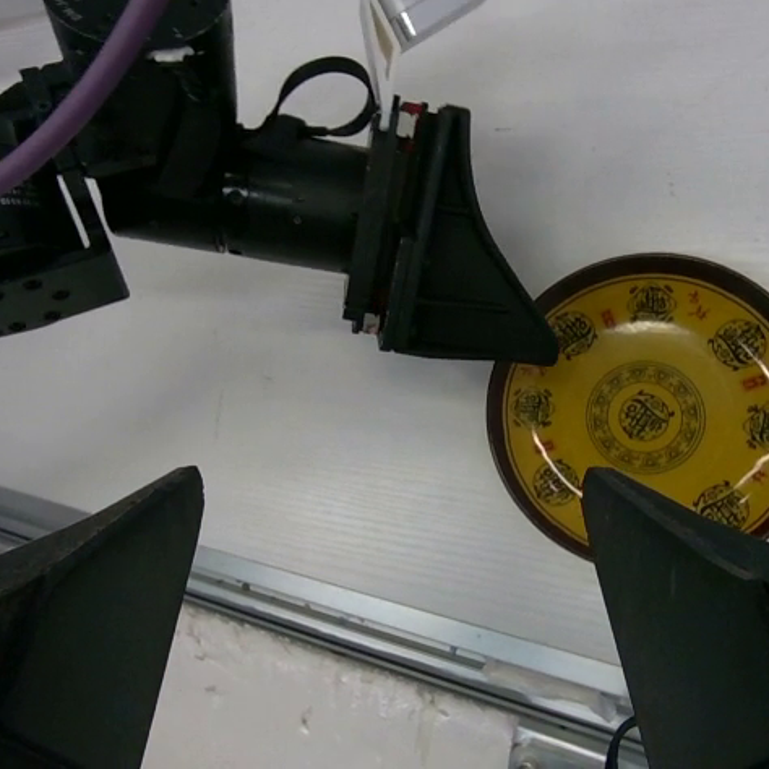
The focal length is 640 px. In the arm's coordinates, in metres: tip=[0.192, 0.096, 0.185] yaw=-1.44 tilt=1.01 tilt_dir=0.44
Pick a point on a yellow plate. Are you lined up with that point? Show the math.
Yellow plate: pixel (687, 383)
Going straight down, the gripper lands at: (557, 462)
Gap right in the image ≈ 0.062 m
Gap up in the image ≈ 0.037 m
Image right, in the arm's axes = (cos(yaw), sin(yaw)) = (cos(-1.44), sin(-1.44)) = (0.130, -0.991)
Image up, in the arm's axes = (-sin(yaw), cos(yaw)) = (0.991, 0.130)
Move = gap right * image right + gap up * image up = 0.062 * (0.130, -0.991) + 0.037 * (0.991, 0.130) = (0.045, -0.057) m
Target = tip + move = (0.192, 0.096) + (0.045, -0.057) = (0.237, 0.039) m
Length of the move = sqrt(0.045^2 + (-0.057)^2) = 0.073 m
Lined up (within 0.02 m)? 0.073 >= 0.02, so no
